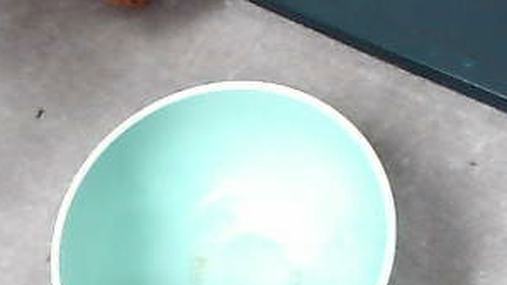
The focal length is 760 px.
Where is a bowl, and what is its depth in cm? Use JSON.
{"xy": [226, 229], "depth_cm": 32.1}
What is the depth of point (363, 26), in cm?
32.7
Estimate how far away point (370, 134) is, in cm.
31.4
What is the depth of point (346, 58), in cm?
32.9
